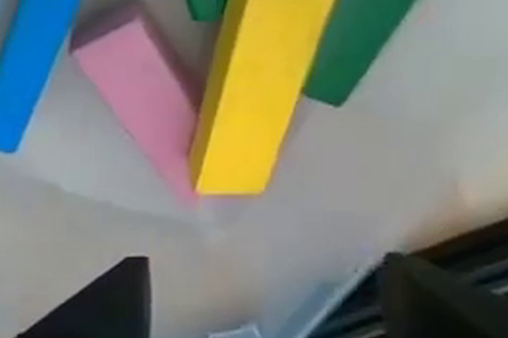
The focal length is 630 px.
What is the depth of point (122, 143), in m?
0.232
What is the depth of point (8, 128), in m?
0.197
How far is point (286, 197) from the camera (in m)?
0.257
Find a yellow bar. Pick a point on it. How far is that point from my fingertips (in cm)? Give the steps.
Where the fingertips would meet: pixel (265, 293), depth: about 10.9 cm
Yellow bar: pixel (257, 70), depth: about 18.3 cm
Forward = object depth - fingertip depth = 18.3 - 10.9 = 7.4 cm
Right of the fingertips: about 0.5 cm
Down from the fingertips: about -5.2 cm
Distance = sqrt(forward^2 + right^2 + down^2) = sqrt(7.4^2 + 0.5^2 + (-5.2)^2) = 9.1 cm
